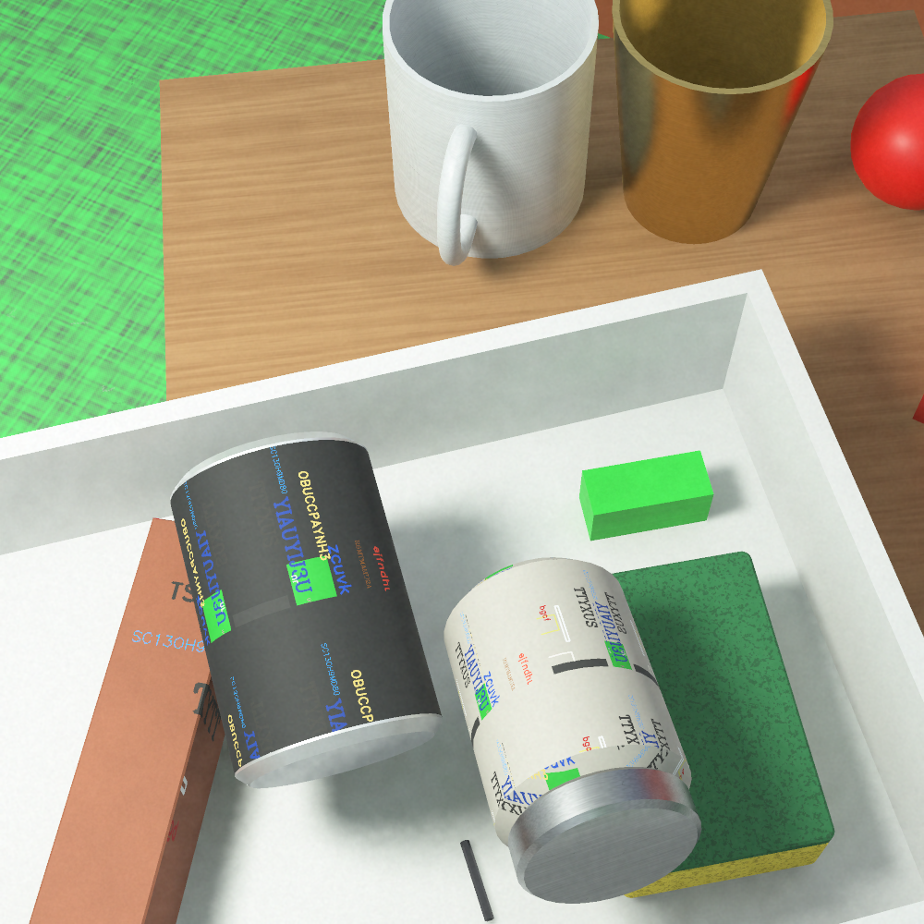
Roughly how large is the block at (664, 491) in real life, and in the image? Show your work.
Real size ≈ 5.3 cm
Opposite edges: (581, 506), (710, 484)
Size in the image = √((710 - 581)² + (506 - 484)²) = 131 px
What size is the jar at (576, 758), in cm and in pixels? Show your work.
Real size ≈ 11.5 cm
Opposite edges: (505, 568), (627, 893)
Size in the image = √((627 - 505)² + (893 - 568)²) = 347 px
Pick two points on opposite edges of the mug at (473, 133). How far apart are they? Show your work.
Real size ≈ 8.8 cm
Opposite edges: (391, 133), (589, 133)
Size in the image = 589 - 391 = 198 px
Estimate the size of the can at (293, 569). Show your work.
Real size ≈ 12.2 cm
Opposite edges: (261, 439), (344, 770)
Size in the image = √((344 - 261)² + (770 - 439)²) = 341 px
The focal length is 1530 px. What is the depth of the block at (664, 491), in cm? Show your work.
Depth = focal length · real size / size in the image = 1530 · 5.3 / 131 = 61.9 cm
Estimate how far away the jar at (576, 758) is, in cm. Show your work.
Depth = focal length · real size / size in the image = 1530 · 11.5 / 347 = 50.7 cm
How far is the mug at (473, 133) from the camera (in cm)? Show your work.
Depth = focal length · real size / size in the image = 1530 · 8.8 / 198 = 68.0 cm
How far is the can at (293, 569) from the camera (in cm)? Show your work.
Depth = focal length · real size / size in the image = 1530 · 12.2 / 341 = 54.7 cm
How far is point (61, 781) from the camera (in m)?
0.590
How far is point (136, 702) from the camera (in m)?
0.555
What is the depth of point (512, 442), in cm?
66.2
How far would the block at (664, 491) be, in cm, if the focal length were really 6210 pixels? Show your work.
Depth = focal length · real size / size in the image = 6210 · 5.3 / 131 = 251.2 cm
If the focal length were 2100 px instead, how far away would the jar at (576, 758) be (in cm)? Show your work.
Depth = focal length · real size / size in the image = 2100 · 11.5 / 347 = 69.6 cm
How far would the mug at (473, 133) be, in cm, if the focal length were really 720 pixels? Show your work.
Depth = focal length · real size / size in the image = 720 · 8.8 / 198 = 32.0 cm
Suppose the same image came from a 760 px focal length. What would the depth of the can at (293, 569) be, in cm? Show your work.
Depth = focal length · real size / size in the image = 760 · 12.2 / 341 = 27.2 cm
